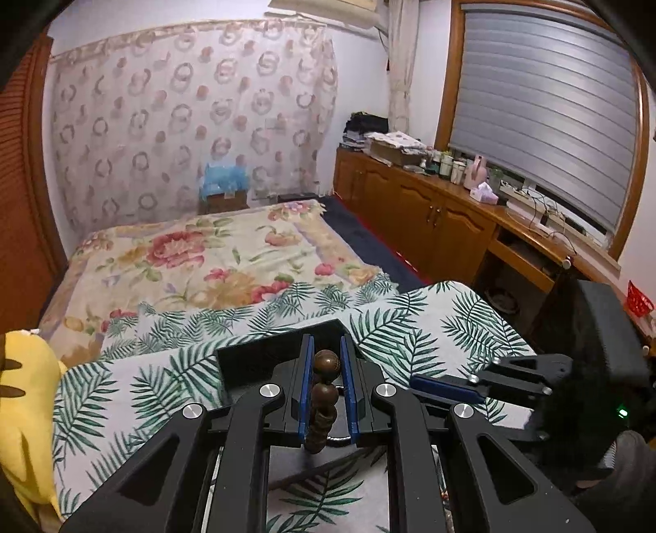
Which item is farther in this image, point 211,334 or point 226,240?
point 226,240

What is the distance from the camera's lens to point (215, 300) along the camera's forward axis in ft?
2.315

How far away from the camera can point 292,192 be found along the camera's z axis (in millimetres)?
2043

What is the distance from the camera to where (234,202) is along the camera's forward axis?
5.360ft

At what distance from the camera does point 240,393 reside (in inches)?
8.93

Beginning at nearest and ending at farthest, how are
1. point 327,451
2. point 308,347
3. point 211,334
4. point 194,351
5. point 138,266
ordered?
point 308,347 → point 327,451 → point 194,351 → point 211,334 → point 138,266

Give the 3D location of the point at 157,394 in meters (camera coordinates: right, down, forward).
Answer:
(-0.183, 0.124, 0.205)

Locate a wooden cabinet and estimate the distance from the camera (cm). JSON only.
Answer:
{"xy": [431, 221], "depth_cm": 139.1}

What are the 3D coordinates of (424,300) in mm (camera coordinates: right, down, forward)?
(153, 34, 377)

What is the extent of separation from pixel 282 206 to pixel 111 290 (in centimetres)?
95.1

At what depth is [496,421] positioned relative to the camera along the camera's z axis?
21.5 cm

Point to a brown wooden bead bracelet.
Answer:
(325,362)

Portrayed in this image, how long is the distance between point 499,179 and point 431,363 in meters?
1.523

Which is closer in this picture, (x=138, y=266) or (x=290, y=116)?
(x=138, y=266)

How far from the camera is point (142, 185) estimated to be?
140.1 cm

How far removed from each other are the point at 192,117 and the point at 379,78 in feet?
5.310

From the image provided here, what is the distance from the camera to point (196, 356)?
25.3 centimetres

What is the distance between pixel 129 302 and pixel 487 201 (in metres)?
1.693

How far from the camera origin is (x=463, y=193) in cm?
127.6

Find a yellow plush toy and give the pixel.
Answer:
(24, 393)
